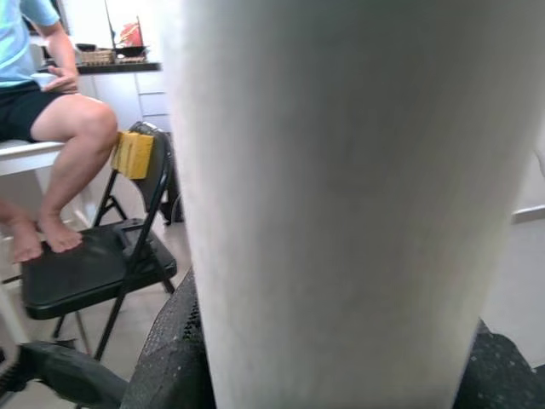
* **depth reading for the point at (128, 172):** 1.03 m.
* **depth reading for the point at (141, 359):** 0.06 m.
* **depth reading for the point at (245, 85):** 0.04 m.
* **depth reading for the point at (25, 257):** 1.09 m.
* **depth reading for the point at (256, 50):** 0.04 m.
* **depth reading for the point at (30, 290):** 0.93 m.
